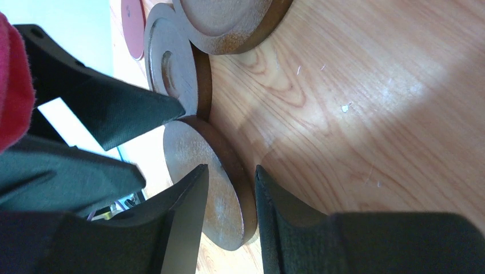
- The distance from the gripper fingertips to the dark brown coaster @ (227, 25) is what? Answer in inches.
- 3.1 inches
